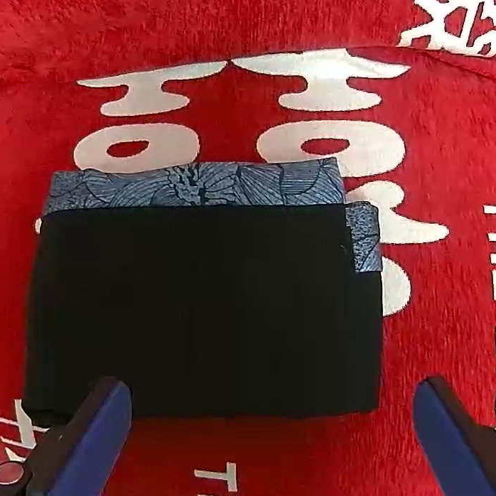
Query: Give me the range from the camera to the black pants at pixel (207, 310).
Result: Approx. 32.3 cm.
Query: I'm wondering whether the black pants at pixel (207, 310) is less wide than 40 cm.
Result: Yes.
